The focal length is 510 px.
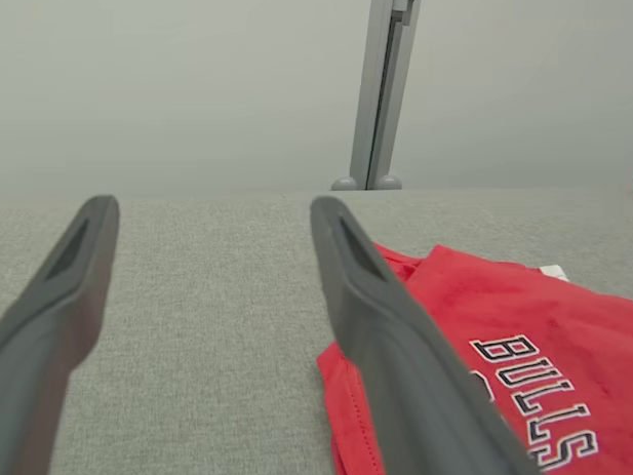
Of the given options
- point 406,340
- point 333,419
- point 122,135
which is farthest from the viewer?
point 122,135

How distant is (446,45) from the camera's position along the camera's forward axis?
711mm

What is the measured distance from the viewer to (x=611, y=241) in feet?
1.385

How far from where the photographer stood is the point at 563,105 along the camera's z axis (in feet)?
2.628

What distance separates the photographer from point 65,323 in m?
0.071

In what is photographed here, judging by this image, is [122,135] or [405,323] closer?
[405,323]

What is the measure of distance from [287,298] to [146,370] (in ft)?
0.325

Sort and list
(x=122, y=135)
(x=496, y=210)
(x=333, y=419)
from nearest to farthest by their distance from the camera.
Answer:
(x=333, y=419), (x=496, y=210), (x=122, y=135)

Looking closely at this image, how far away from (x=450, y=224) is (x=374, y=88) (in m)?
0.358

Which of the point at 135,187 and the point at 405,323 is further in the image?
the point at 135,187

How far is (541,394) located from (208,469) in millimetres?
146

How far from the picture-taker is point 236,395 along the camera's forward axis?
0.255 metres

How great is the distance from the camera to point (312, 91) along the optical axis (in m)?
0.703

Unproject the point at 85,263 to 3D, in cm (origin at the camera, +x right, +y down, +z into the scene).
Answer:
(-3.8, 0.5, 7.8)

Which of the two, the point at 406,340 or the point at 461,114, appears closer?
the point at 406,340

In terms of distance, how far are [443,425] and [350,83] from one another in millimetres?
686

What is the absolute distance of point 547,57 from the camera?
0.752 metres

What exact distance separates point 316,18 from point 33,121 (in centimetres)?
42.1

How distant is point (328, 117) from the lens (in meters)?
0.729

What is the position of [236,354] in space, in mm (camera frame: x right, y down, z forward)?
(-44, 63, 276)

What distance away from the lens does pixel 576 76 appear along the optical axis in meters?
0.778

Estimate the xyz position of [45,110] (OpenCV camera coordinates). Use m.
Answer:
(-0.378, -0.176, 0.634)

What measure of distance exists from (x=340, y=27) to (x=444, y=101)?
0.199 meters
